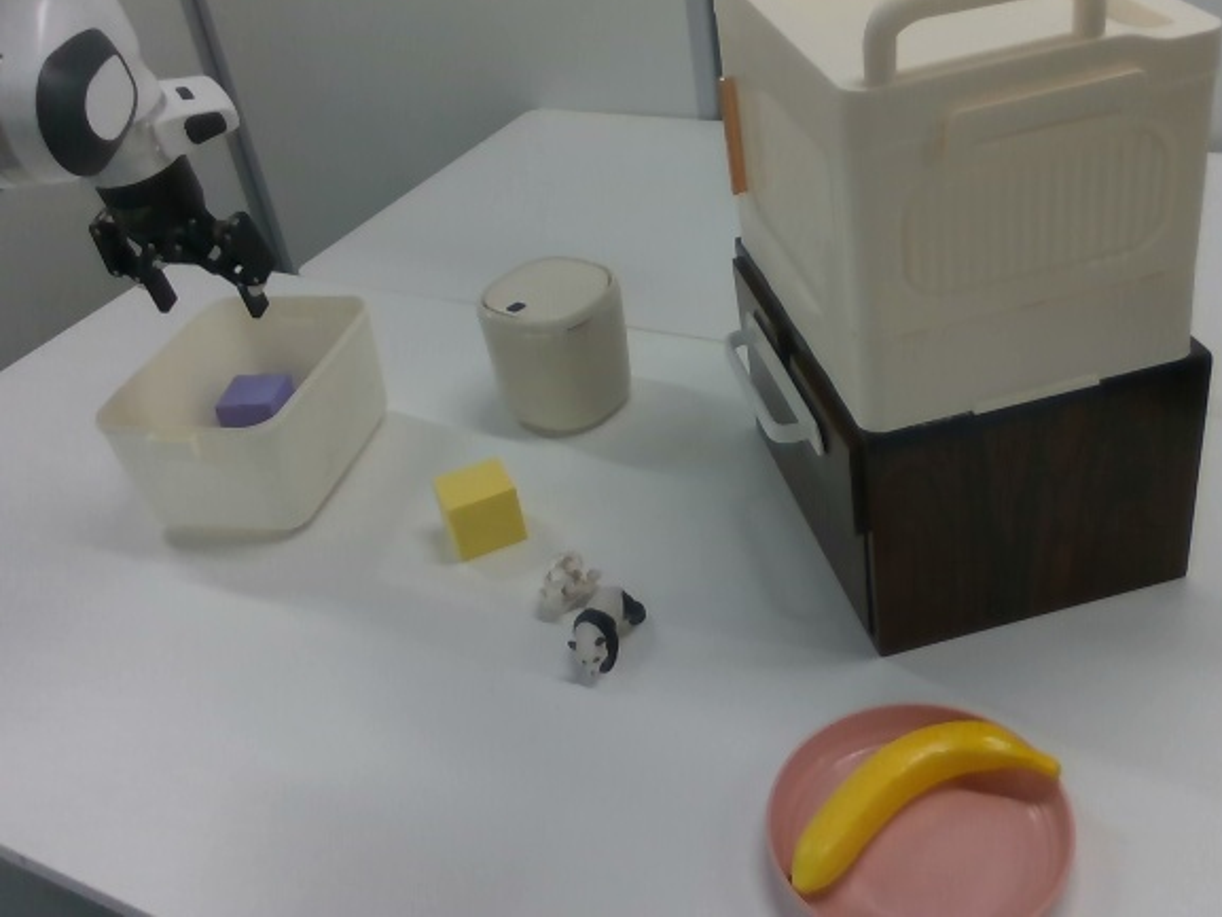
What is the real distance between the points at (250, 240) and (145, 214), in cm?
8.7
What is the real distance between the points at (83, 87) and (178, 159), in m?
0.17
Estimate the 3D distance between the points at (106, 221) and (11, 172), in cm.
21.3
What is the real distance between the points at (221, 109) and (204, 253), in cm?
13.3
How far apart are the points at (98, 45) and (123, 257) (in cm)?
27.7
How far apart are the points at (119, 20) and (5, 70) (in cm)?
11.4
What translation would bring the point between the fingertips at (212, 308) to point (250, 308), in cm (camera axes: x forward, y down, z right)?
-2.8, 0.2, 4.4
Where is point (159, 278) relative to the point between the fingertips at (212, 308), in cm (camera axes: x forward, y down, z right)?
-0.9, -2.6, -4.4
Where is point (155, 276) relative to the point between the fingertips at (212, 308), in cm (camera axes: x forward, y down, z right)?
-1.5, -2.7, -4.6
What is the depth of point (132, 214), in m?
1.04
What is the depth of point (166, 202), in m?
1.04
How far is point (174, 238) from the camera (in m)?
1.09
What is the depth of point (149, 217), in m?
1.04
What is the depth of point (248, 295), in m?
1.13
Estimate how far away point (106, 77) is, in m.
0.90
